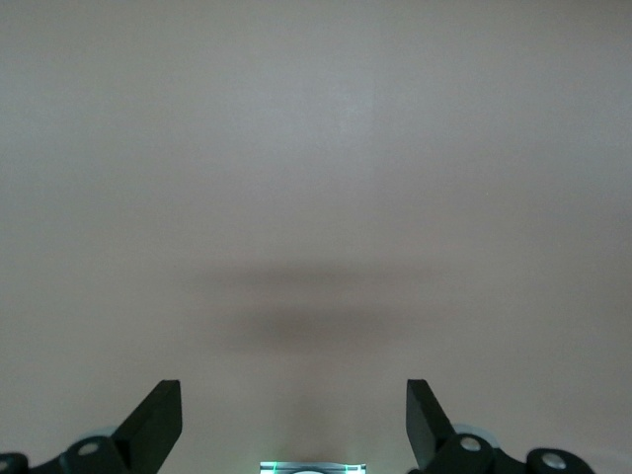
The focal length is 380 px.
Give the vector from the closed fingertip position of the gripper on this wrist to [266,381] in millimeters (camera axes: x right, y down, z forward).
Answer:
(-83, 185, 510)

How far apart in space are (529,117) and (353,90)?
0.28m

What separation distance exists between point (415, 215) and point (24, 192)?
0.64 meters

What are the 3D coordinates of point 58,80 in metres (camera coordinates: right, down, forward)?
(-0.406, -0.251, 0.591)

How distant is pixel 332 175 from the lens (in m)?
0.61

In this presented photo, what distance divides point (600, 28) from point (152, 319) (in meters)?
0.85

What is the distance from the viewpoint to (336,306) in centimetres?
64.9

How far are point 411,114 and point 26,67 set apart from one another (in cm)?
60.1

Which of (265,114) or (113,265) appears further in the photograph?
(113,265)

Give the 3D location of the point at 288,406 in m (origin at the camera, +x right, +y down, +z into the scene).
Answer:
(-0.054, 0.295, 0.682)

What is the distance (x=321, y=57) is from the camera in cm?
58.1

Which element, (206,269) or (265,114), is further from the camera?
(206,269)

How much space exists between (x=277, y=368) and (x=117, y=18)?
2.019ft

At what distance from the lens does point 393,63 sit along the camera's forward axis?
0.58 m

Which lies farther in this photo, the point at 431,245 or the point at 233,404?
the point at 233,404

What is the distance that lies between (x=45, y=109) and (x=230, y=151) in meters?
0.30

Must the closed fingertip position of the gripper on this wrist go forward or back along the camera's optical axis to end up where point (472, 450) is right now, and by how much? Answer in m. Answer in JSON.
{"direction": "back", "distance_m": 0.063}

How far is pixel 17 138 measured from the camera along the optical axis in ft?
1.99

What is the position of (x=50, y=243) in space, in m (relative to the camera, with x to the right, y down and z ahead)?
(-0.449, 0.004, 0.636)

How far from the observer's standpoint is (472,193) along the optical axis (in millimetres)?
614

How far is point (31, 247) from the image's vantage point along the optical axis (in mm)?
637

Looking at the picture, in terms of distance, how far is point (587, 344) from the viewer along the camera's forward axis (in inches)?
25.82

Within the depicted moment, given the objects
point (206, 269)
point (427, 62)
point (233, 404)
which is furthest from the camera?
point (233, 404)

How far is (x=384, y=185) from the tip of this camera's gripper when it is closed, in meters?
0.49

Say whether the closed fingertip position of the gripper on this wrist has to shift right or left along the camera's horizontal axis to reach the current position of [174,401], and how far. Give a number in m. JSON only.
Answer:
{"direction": "left", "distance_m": 0.047}

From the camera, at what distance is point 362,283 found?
0.64 meters

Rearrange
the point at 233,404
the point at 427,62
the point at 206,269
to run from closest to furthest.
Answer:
the point at 427,62 → the point at 206,269 → the point at 233,404
